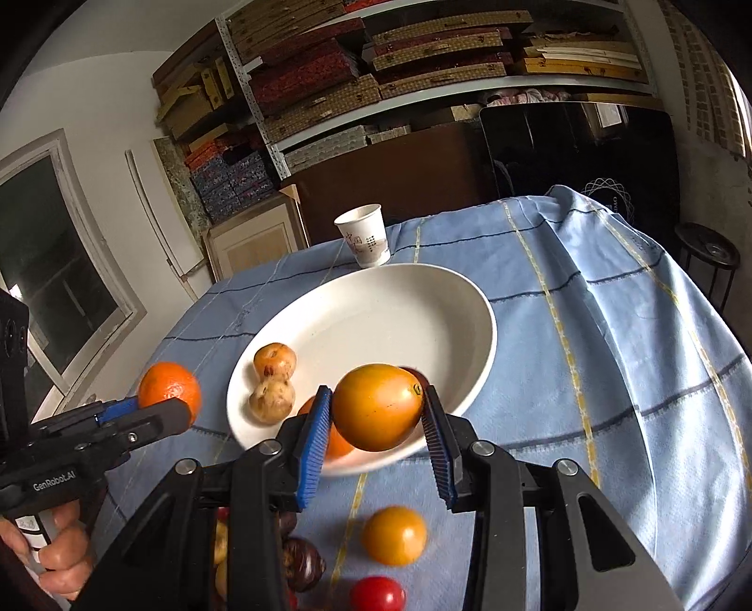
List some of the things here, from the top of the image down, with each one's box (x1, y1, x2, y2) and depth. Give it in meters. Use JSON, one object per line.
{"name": "patterned storage box", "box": [266, 75, 381, 142], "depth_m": 0.940}
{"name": "patterned storage box", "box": [285, 125, 374, 173], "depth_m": 1.092}
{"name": "white paper cup", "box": [334, 204, 391, 268], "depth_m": 0.400}
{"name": "white plate", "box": [227, 264, 497, 476], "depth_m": 0.284}
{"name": "brown potato", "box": [248, 378, 295, 425], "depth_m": 0.224}

